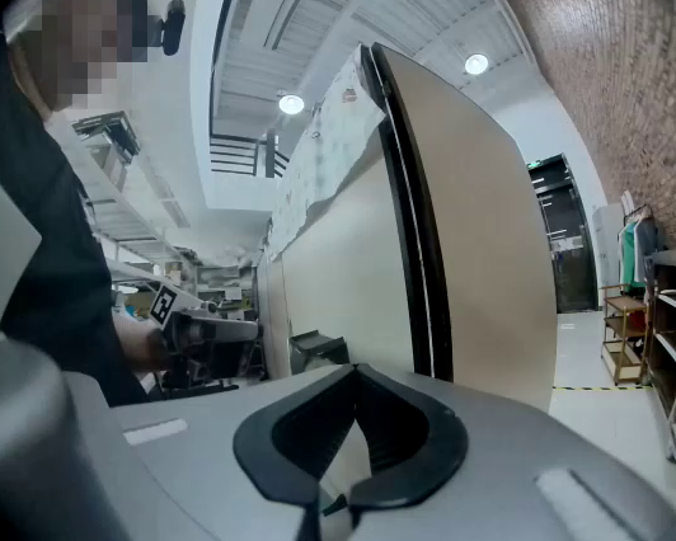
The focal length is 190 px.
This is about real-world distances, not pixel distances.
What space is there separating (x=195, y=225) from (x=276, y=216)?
104.92 inches

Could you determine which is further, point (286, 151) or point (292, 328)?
point (286, 151)

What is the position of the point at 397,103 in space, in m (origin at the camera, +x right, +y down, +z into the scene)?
(0.106, -0.322, 0.289)

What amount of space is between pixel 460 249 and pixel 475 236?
0.089 ft

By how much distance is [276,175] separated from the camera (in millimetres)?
3064

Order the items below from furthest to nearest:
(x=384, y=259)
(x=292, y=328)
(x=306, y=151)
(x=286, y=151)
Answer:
1. (x=286, y=151)
2. (x=292, y=328)
3. (x=306, y=151)
4. (x=384, y=259)

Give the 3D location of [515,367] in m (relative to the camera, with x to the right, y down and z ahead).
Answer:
(0.211, 0.119, 0.161)

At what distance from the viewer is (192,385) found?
0.728 ft

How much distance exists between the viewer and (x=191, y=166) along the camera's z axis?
2.103m

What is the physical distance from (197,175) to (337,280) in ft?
9.330

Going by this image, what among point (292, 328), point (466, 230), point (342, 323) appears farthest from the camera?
point (292, 328)

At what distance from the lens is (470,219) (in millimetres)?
213

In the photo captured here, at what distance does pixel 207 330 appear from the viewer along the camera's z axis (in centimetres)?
23.4

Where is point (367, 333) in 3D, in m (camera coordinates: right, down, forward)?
(0.059, 0.128, 0.375)

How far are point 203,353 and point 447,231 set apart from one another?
1.289 ft

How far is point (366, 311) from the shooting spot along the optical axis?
373 mm

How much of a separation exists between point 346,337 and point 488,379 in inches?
12.54

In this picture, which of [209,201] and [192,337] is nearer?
[192,337]

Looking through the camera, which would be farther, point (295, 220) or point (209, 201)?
point (209, 201)

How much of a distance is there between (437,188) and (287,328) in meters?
0.987

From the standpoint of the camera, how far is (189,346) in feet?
0.776

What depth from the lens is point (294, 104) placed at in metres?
2.791

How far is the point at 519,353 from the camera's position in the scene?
159 millimetres
